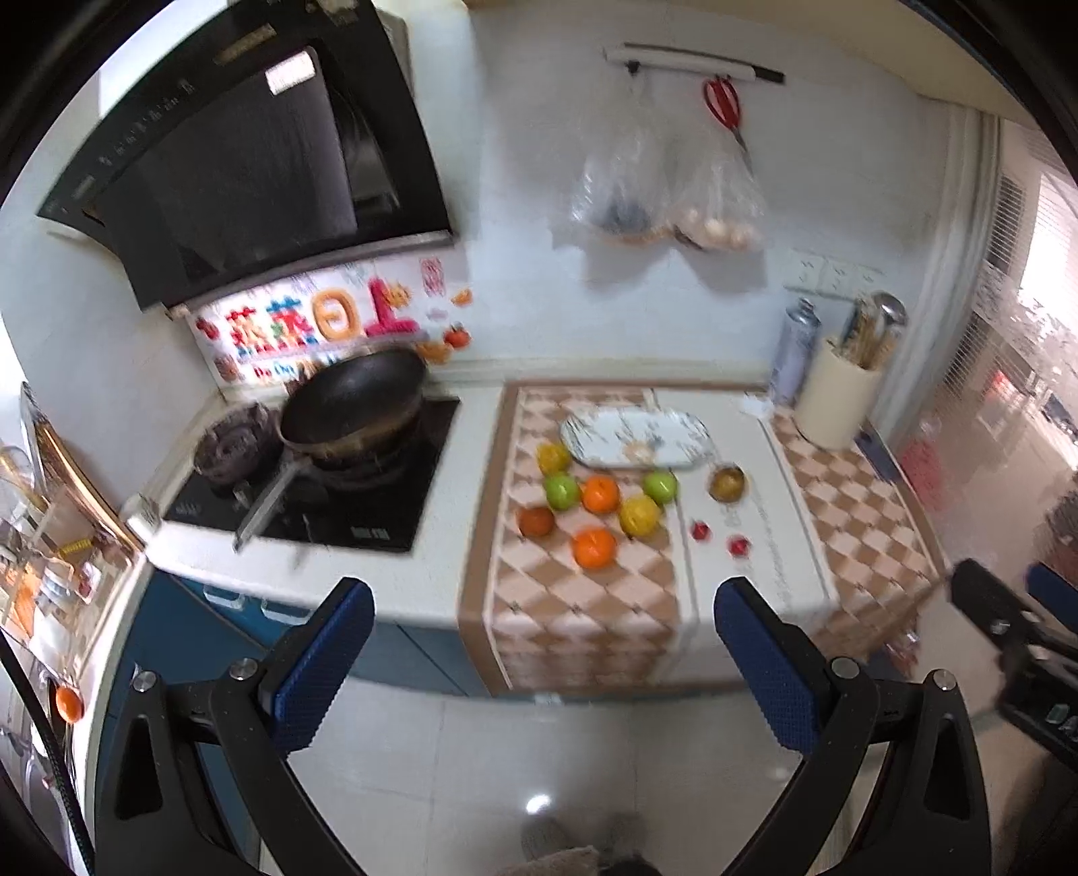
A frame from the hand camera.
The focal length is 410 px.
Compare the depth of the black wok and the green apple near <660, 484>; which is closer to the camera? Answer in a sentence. Between the green apple near <660, 484> and the black wok, the nearer to the camera turns out to be the green apple.
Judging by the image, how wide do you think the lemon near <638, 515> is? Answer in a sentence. In reality, the lemon near <638, 515> is 6.2 cm wide.
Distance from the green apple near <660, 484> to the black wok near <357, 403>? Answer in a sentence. From the black wok near <357, 403> to the green apple near <660, 484> it is 59.8 cm.
